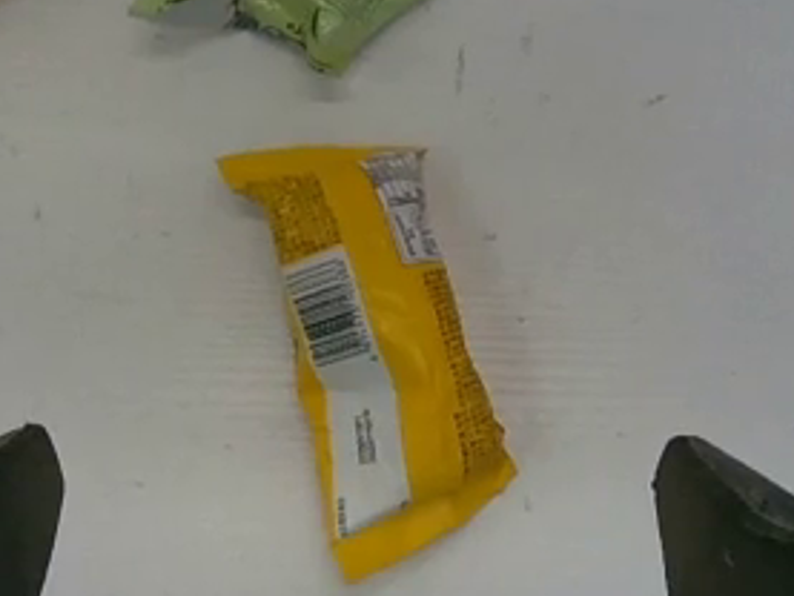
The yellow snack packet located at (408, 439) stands 3.1 centimeters high.
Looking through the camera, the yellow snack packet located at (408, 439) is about 32.0 centimeters away.
